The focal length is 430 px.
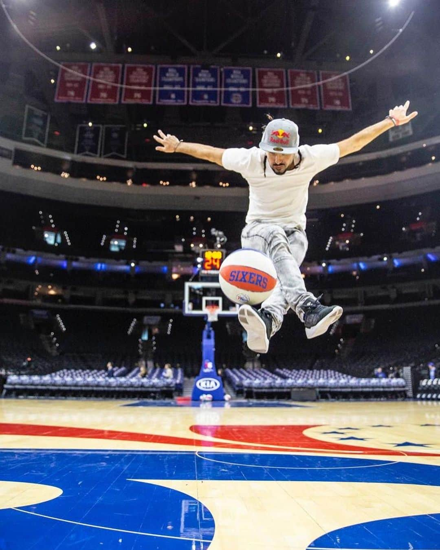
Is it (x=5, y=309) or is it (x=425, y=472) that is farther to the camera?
(x=5, y=309)

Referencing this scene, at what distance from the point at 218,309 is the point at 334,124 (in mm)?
14295

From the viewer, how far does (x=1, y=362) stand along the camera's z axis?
25.5 metres

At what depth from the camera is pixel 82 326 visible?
32.8m

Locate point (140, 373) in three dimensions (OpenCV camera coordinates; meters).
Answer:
(-3.94, 4.91, 21.16)

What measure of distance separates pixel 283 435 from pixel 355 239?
28.1 meters

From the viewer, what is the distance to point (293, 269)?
3227 millimetres

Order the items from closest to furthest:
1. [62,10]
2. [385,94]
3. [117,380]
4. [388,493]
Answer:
[388,493], [62,10], [117,380], [385,94]

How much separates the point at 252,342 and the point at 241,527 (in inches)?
53.1

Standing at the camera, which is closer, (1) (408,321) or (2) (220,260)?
(2) (220,260)

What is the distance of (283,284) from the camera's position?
10.5 feet

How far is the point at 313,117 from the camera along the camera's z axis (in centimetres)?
2420

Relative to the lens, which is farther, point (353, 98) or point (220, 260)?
point (353, 98)

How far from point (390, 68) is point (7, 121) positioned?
21.8m

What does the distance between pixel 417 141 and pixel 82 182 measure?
2227 cm

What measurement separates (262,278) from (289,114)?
23621mm

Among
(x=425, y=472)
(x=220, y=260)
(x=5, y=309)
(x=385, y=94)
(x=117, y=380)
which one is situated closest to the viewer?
(x=425, y=472)

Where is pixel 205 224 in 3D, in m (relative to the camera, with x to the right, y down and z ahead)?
(-1.13, -3.94, 33.34)

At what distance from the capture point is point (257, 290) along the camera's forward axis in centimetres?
289

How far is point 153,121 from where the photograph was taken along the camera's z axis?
24750mm

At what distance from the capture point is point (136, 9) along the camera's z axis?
16844 millimetres

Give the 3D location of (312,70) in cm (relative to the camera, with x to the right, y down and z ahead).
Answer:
(389, -855, 1784)

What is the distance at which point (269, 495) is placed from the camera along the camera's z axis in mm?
3955
